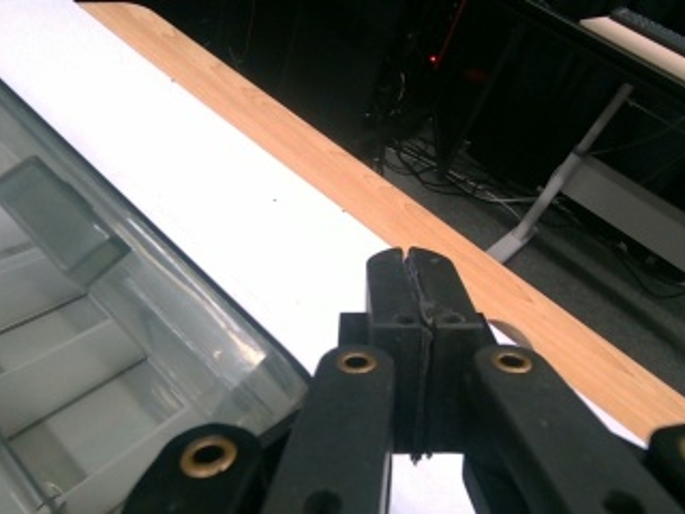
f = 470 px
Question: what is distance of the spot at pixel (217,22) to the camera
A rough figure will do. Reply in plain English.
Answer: About 133 cm.

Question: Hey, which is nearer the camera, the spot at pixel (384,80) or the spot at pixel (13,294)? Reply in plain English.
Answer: The spot at pixel (13,294) is the nearer one.

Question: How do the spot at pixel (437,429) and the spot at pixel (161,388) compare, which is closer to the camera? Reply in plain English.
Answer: The spot at pixel (437,429), it seems.

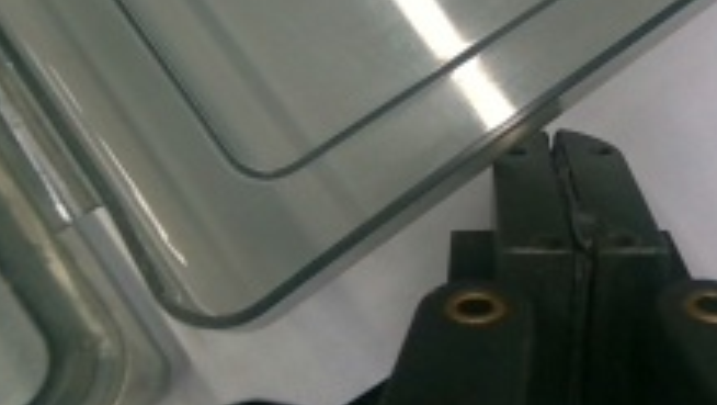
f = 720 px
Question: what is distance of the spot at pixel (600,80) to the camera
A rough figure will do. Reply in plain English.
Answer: About 11 cm.

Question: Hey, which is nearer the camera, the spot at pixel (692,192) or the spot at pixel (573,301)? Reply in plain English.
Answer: The spot at pixel (573,301) is the nearer one.

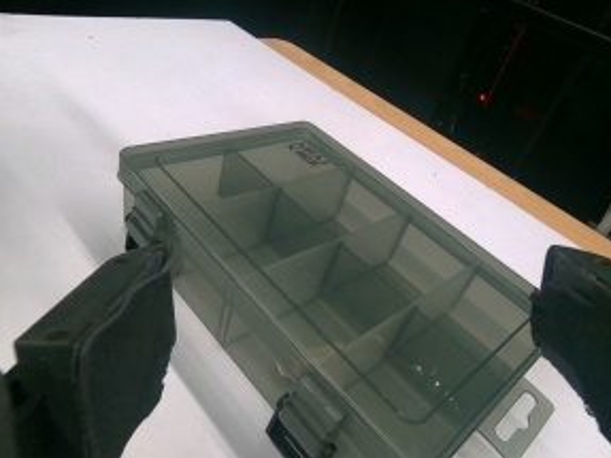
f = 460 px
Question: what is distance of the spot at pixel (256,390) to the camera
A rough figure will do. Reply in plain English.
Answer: About 20 cm.

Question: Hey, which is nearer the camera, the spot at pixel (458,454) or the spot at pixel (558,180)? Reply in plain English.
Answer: The spot at pixel (458,454) is the nearer one.

